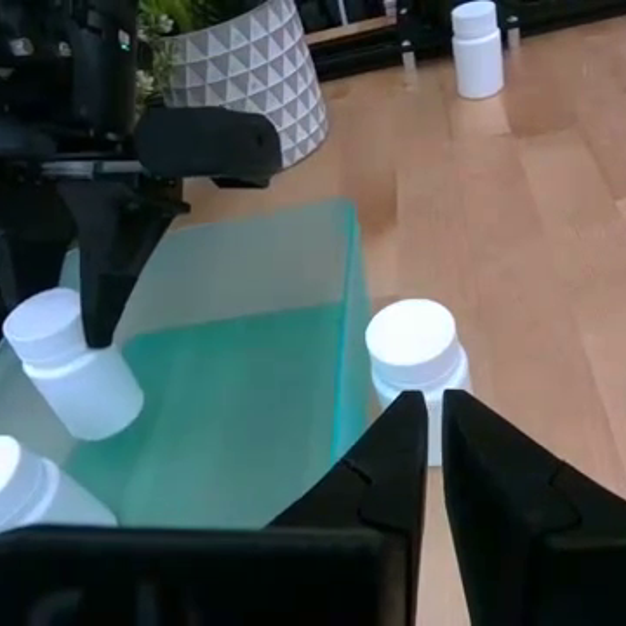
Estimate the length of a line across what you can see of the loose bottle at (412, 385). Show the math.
Real size ≈ 3.9 cm
Endpoints: (380, 397), (468, 365)
Size in pixels = √((468 - 380)² + (397 - 365)²) = 94 px
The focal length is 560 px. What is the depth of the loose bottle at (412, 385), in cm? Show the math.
Depth = focal length × real size / size in pixels = 560 × 3.9 / 94 = 23.2 cm
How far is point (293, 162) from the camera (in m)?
0.49
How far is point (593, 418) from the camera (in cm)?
25.6
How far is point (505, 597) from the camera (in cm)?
6.6
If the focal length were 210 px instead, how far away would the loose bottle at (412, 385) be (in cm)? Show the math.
Depth = focal length × real size / size in pixels = 210 × 3.9 / 94 = 8.7 cm
